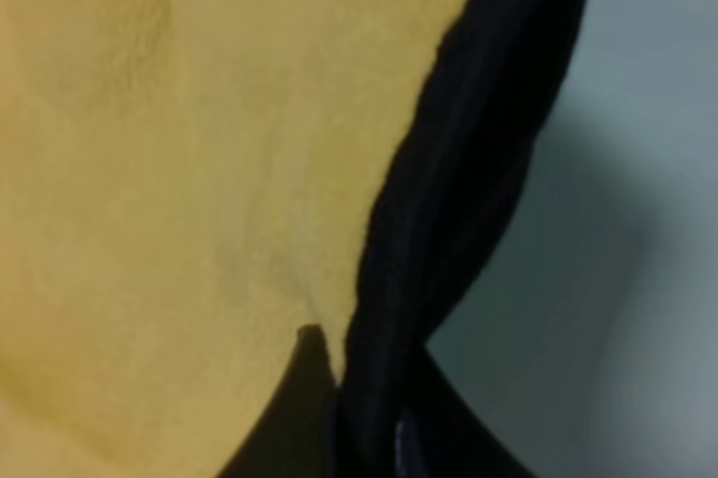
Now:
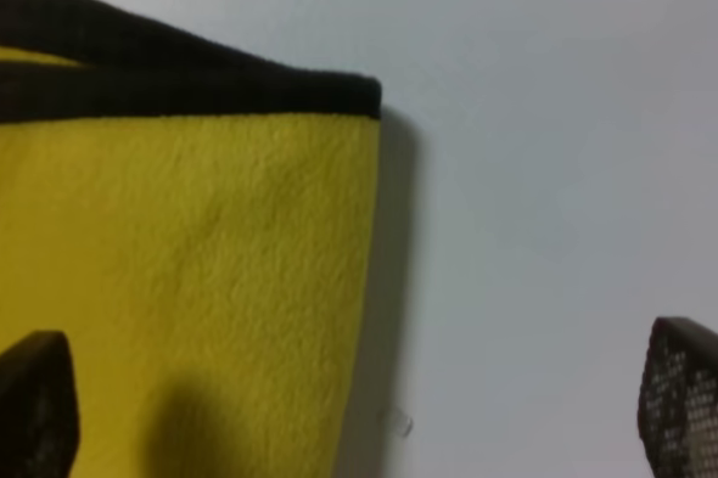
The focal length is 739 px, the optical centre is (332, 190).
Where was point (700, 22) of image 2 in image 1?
out of view
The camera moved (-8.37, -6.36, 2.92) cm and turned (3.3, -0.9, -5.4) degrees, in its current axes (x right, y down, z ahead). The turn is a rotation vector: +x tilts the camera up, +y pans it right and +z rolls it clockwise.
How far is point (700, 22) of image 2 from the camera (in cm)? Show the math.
Match in image 1: out of view, so can't triangulate
Estimated depth ~ 17.5 cm
